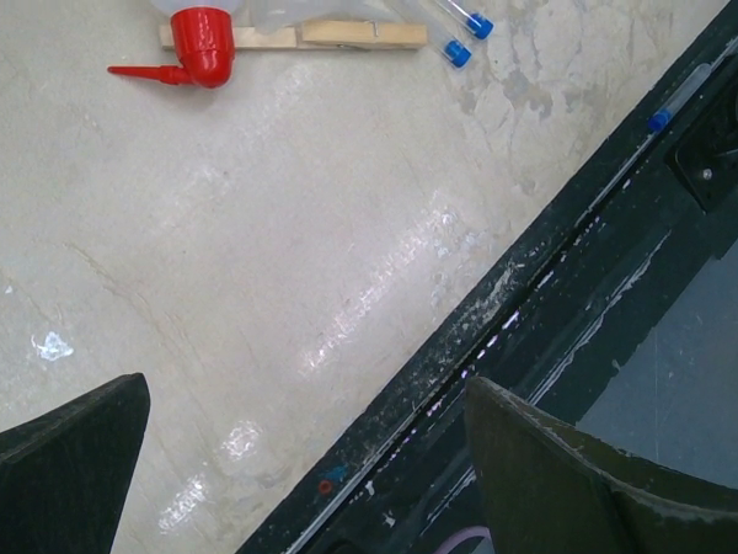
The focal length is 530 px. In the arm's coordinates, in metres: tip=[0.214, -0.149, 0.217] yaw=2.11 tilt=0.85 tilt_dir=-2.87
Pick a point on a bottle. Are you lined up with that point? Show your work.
Bottle: pixel (209, 31)
Spot straight below the gripper: (224, 324)
Offset right in the picture ≈ -0.014 m
Offset up in the picture ≈ 0.166 m
Picture right, in the arm's axes = (cos(yaw), sin(yaw)) = (cos(2.11), sin(2.11)) = (-0.513, 0.858)
Picture up, in the arm's axes = (-sin(yaw), cos(yaw)) = (-0.858, -0.513)
Move = offset right × picture right + offset up × picture up = -0.014 × (-0.513, 0.858) + 0.166 × (-0.858, -0.513) = (-0.135, -0.097) m
New position = tip + move = (0.214, -0.149) + (-0.135, -0.097) = (0.079, -0.246) m
Distance to move = √((-0.135)² + (-0.097)²) = 0.166 m
Lined up (within 0.02 m)? 0.166 ≥ 0.02, so no
